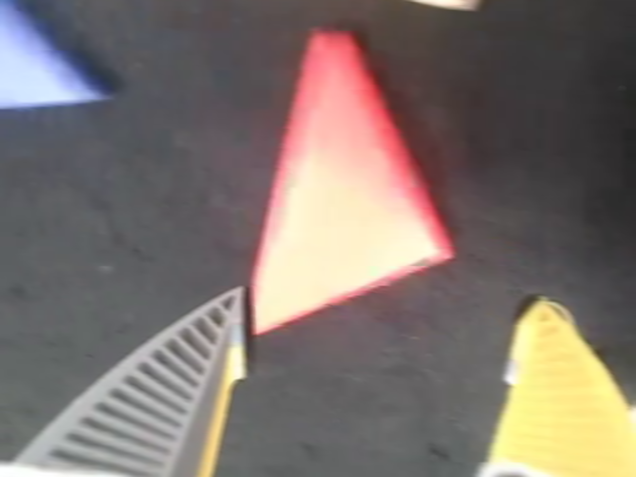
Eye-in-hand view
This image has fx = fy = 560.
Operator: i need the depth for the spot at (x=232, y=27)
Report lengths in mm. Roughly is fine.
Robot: 159mm
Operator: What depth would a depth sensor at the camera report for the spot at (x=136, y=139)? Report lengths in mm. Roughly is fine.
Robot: 180mm
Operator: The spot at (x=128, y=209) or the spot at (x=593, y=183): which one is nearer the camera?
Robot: the spot at (x=593, y=183)
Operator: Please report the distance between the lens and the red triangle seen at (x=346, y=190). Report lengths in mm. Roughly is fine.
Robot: 164mm
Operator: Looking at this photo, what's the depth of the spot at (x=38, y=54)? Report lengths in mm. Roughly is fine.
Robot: 175mm
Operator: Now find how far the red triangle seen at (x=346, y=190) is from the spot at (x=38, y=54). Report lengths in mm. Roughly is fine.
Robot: 110mm
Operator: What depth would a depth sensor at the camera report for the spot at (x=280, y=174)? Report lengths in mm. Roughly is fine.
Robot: 171mm
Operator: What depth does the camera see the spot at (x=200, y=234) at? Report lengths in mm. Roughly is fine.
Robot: 188mm
